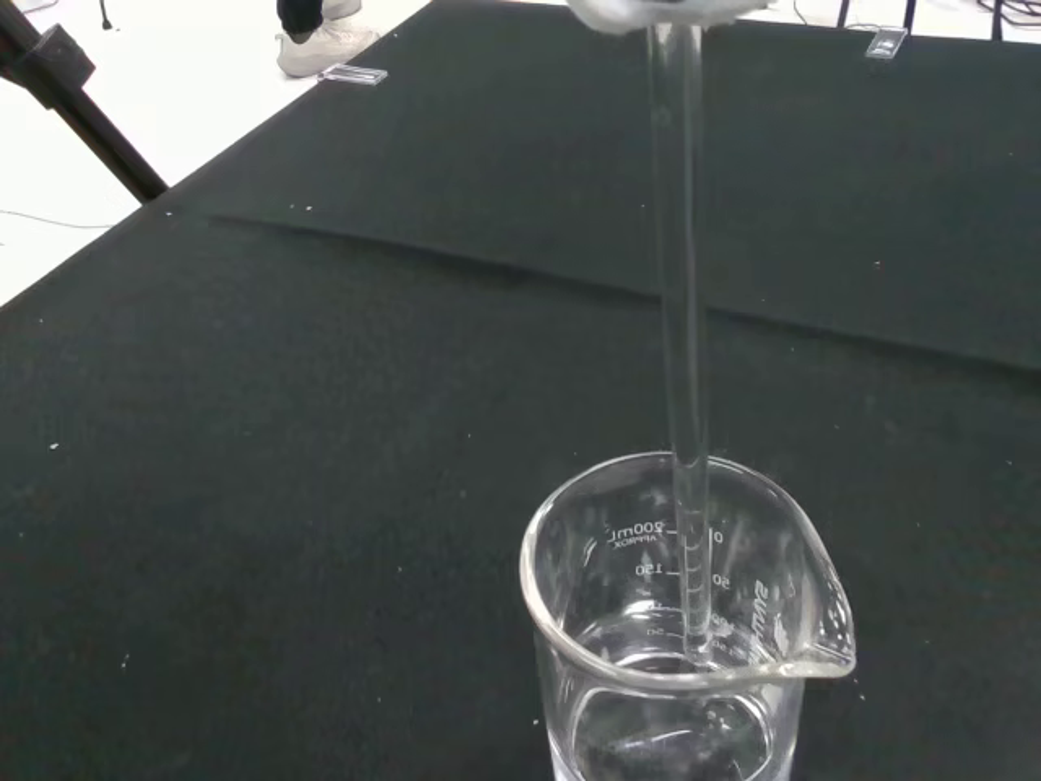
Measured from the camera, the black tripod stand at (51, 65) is 54 cm away.
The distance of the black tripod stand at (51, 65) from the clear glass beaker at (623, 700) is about 48 cm.
